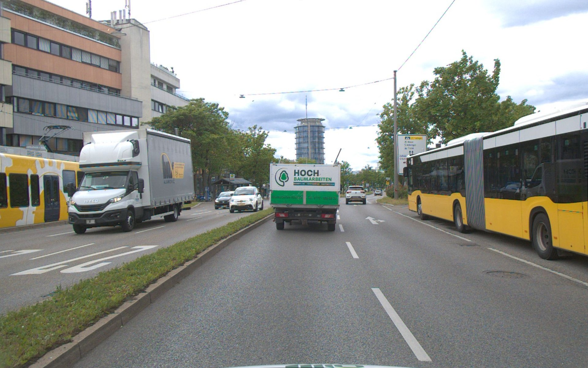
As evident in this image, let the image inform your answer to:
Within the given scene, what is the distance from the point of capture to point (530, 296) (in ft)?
22.9

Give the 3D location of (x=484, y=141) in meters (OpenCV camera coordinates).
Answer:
(5.21, -1.05, 13.91)

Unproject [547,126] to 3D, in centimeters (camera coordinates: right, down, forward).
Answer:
(514, -107, 1022)

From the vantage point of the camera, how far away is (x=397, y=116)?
1770 inches

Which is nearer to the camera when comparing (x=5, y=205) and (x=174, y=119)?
(x=5, y=205)

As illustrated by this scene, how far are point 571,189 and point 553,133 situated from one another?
128 cm

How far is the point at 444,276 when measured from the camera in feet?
27.5

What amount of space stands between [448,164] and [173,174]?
11844 millimetres

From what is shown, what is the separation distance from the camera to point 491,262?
997 centimetres

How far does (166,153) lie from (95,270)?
41.1 feet

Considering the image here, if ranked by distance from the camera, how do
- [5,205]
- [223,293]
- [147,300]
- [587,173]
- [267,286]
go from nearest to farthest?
1. [147,300]
2. [223,293]
3. [267,286]
4. [587,173]
5. [5,205]

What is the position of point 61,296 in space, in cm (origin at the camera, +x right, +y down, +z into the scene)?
(-288, 133, 601)

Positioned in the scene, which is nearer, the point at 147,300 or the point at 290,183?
the point at 147,300

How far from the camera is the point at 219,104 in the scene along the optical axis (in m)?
66.6

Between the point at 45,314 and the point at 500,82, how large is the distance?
24.7 m

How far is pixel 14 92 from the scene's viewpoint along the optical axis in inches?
2056

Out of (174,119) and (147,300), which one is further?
(174,119)

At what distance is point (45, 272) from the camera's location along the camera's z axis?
910 centimetres

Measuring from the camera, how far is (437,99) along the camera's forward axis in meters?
25.0

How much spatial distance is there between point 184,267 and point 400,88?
131 ft

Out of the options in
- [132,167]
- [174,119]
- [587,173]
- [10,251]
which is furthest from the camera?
[174,119]

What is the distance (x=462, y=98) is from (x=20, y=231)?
2088cm

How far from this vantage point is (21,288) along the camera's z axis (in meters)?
7.54
